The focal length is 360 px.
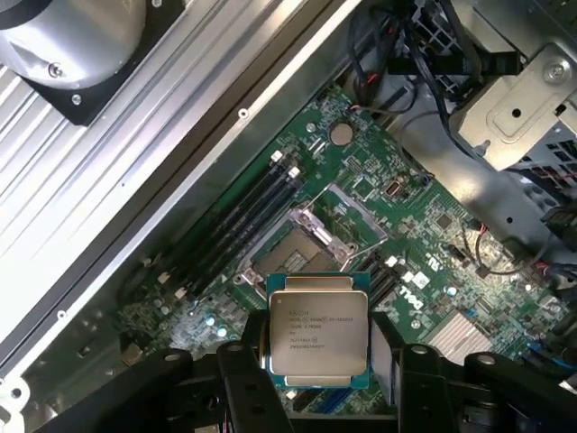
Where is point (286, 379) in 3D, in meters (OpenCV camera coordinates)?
(-0.001, 0.064, 0.142)

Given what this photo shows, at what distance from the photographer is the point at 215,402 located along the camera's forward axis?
100 mm

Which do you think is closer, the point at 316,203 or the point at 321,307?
the point at 321,307

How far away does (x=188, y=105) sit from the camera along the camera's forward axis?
34.3cm

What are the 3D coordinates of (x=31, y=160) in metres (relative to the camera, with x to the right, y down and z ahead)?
(-0.256, -0.060, 0.350)

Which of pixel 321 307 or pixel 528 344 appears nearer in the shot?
pixel 321 307

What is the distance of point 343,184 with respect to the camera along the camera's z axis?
0.320 metres

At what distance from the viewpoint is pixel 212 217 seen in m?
0.324

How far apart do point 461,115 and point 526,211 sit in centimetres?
15.2

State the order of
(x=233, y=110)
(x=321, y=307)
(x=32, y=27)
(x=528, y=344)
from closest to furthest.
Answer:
1. (x=321, y=307)
2. (x=233, y=110)
3. (x=32, y=27)
4. (x=528, y=344)

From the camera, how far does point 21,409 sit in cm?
18.5

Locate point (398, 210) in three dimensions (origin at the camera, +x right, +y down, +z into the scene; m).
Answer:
(0.099, -0.009, 0.320)

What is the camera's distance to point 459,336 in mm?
315

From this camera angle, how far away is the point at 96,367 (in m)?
0.251

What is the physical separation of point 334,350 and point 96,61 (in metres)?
0.316

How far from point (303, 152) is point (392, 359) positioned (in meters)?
0.234

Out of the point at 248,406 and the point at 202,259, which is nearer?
the point at 248,406

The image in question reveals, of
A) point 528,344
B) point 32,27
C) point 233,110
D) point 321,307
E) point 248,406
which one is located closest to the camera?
point 248,406

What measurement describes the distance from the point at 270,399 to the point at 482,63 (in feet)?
0.828

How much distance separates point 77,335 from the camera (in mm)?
247

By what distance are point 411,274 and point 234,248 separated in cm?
15.8

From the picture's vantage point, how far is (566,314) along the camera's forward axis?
31.9cm

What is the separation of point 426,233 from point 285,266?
132mm
